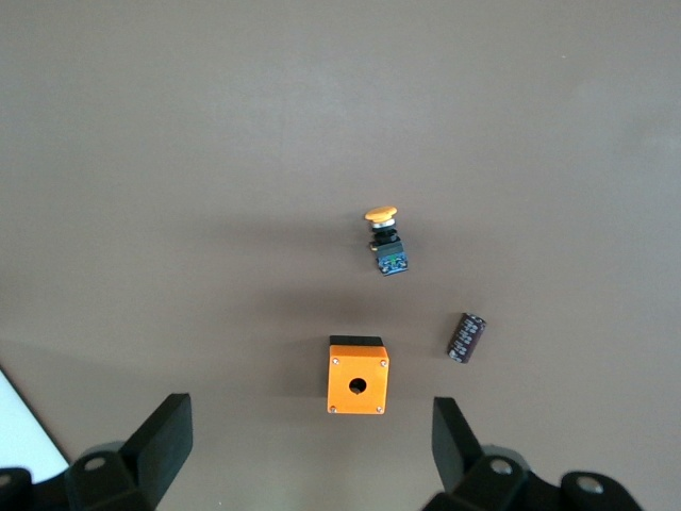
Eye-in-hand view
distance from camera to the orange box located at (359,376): 0.501 m.
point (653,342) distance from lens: 0.578 m.
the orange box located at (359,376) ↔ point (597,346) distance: 0.347 m.
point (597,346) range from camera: 0.575 m.
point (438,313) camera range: 0.553 m.
